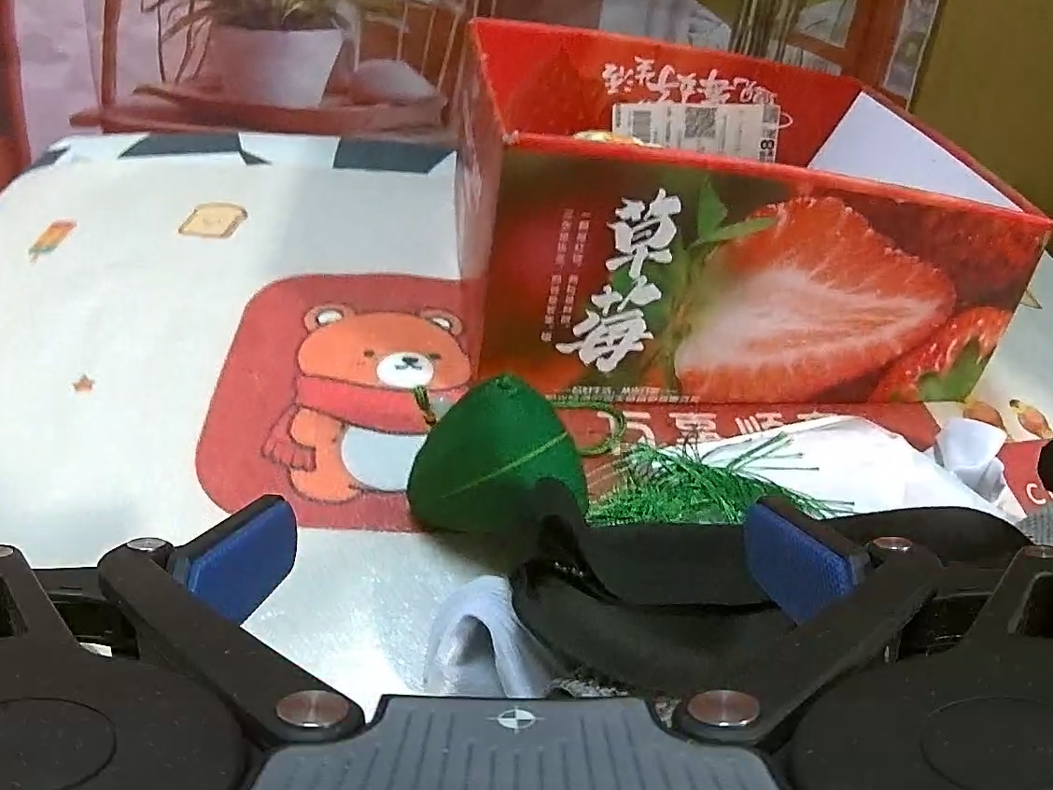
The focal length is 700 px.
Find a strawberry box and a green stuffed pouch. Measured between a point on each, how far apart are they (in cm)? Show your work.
Strawberry box: pixel (864, 265), depth ≈ 29.2 cm
Green stuffed pouch: pixel (501, 438), depth ≈ 22.2 cm
Gap across the image ≈ 17.7 cm
Depth gap = 29.2 − 22.2 = 7.0 cm
Total distance = √(gap across the image² + depth gap²) = √(17.7² + 7.0²) = 19.0 cm
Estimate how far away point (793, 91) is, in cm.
46.3
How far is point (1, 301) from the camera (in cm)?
32.6
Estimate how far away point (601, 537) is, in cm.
21.0
